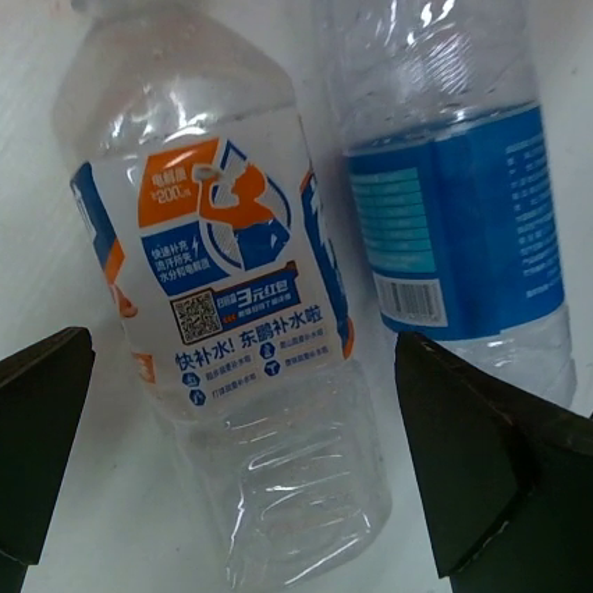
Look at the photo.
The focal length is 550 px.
Measured left/right from the fingertips, the bottle located at (178, 123) sits 14 mm left.
The bottle located at (178, 123) lies ahead of the gripper tips, along the gripper axis, by 28 mm.
